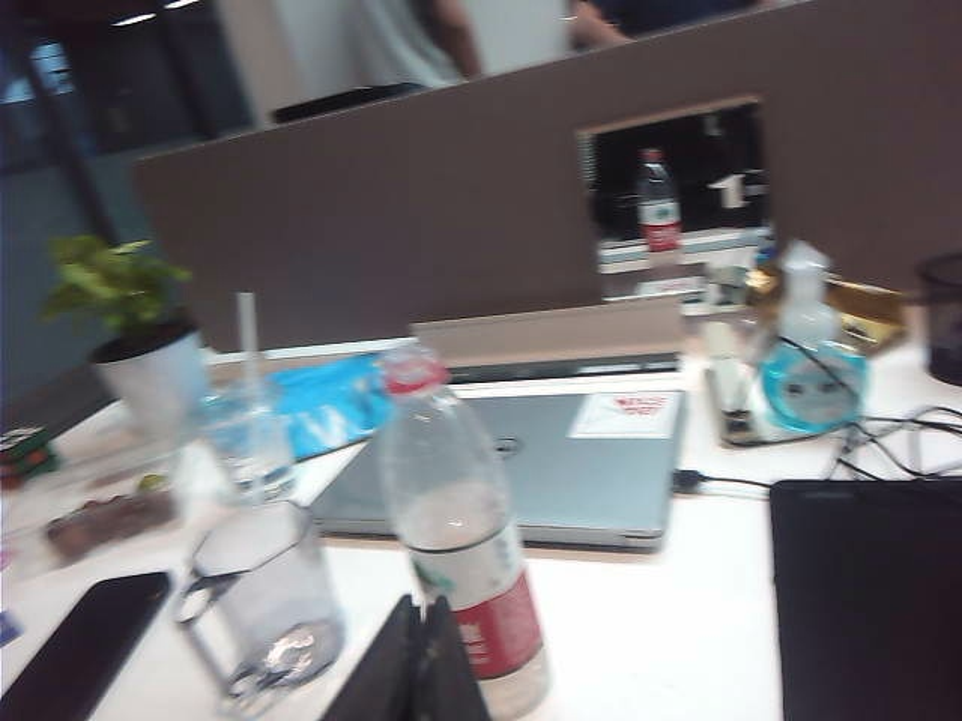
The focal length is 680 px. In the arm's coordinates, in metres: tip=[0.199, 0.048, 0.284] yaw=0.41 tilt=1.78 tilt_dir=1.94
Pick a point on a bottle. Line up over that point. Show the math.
Bottle: pixel (442, 473)
Going straight down, the gripper lands: below the image
Error right in the image ≈ -0.043 m
Error up in the image ≈ 0.242 m
Image right, in the arm's axes = (cos(yaw), sin(yaw)) = (cos(0.41), sin(0.41)) = (0.917, 0.399)
Image up, in the arm's axes = (-sin(yaw), cos(yaw)) = (-0.399, 0.917)
Move = error right * image right + error up * image up = -0.043 * (0.917, 0.399) + 0.242 * (-0.399, 0.917) = (-0.136, 0.205) m
Target = tip + move = (0.199, 0.048) + (-0.136, 0.205) = (0.063, 0.253) m
Length of the move = sqrt((-0.136)^2 + 0.205^2) = 0.246 m
Lined up before moving (within 0.02 m)? 0.246 >= 0.02, so no
